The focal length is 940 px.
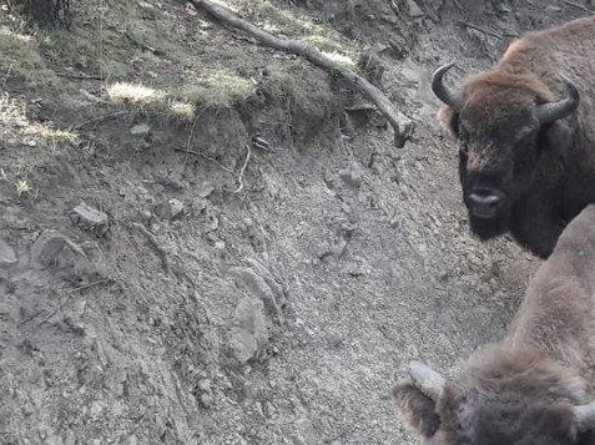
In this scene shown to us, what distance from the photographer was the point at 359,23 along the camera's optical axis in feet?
37.1

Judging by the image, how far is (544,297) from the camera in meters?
4.89

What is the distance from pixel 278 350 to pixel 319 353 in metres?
0.41

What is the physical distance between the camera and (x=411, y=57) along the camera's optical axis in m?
11.4

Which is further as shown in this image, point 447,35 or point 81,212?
point 447,35

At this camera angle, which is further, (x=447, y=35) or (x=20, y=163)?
(x=447, y=35)

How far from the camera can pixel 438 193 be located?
384 inches

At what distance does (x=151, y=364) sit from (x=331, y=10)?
630 cm

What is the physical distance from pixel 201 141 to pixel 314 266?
1.37 metres

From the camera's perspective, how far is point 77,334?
5.71 meters

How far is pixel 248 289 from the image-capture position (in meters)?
7.01

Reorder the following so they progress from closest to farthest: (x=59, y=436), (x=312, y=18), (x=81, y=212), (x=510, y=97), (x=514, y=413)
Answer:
(x=514, y=413) < (x=59, y=436) < (x=81, y=212) < (x=510, y=97) < (x=312, y=18)

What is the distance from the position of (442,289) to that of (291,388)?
2437mm

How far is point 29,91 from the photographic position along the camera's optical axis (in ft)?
23.6

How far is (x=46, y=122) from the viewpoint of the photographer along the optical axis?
689cm

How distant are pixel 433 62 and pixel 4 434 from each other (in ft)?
26.0

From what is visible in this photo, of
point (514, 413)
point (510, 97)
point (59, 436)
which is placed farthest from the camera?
point (510, 97)

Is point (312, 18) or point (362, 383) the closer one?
point (362, 383)

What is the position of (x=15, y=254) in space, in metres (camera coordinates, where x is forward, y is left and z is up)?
(5.81, 1.68, -0.20)

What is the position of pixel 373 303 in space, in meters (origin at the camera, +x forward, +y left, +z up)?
(8.02, -0.65, -0.69)

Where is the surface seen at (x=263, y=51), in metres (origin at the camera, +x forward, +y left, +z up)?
(9.15, 0.31, 1.63)

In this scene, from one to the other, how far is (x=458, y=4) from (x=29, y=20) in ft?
22.3

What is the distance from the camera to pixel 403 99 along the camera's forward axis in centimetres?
1035
